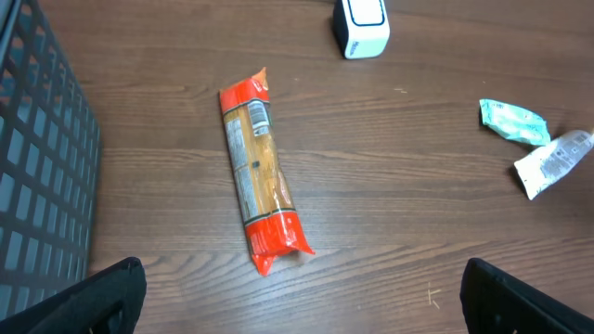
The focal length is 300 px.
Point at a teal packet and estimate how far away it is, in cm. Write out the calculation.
Pixel: (512, 121)
Endpoints: (482, 115), (548, 131)
Apparent span = √((548 - 482)² + (131 - 115)²) = 68 px
Actual span ≈ 12.9 cm
Distance = focal length × actual span / apparent span = 300 × 12.9 / 68 = 56.9 cm
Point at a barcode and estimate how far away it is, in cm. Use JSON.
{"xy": [256, 108], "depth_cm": 45.6}
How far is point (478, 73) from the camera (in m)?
0.667
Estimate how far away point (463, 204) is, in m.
0.520
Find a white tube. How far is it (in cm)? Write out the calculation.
Pixel: (551, 160)
Endpoints: (546, 146), (566, 173)
Apparent span = √((566 - 546)² + (173 - 146)²) = 34 px
Actual span ≈ 6.0 cm
Distance = focal length × actual span / apparent span = 300 × 6.0 / 34 = 52.9 cm
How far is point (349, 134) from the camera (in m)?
0.537
